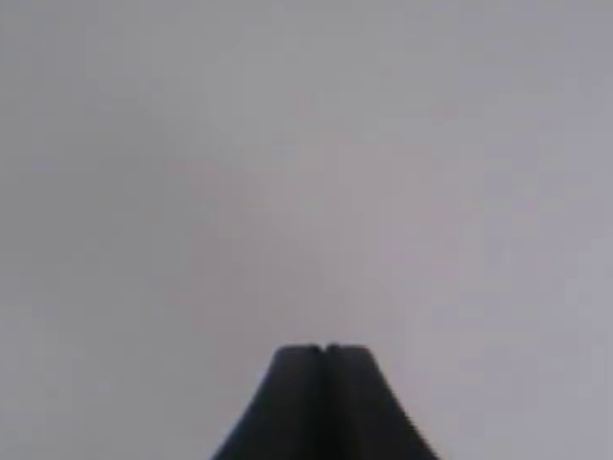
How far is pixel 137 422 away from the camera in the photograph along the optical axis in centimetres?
53.9

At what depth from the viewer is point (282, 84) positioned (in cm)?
51.7

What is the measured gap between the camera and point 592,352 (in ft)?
1.71

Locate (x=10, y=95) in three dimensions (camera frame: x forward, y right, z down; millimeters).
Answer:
(520, -187, -85)

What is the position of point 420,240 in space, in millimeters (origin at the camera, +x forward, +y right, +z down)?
(520, 73, 7)

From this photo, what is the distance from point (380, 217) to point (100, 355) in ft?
0.65

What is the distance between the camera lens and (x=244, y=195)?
520mm

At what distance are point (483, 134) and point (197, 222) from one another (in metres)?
0.19

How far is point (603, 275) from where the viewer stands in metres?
0.52

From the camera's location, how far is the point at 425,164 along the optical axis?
20.40 inches

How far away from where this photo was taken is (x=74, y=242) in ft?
1.72

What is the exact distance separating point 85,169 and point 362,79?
0.18 metres

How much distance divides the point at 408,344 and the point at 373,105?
153 millimetres

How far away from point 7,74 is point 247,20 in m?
0.15

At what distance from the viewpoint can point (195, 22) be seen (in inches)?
20.36

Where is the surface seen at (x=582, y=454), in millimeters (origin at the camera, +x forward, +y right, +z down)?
(527, 175, 141)

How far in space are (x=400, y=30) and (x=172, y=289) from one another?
22.0 centimetres

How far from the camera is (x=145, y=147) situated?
1.705 feet
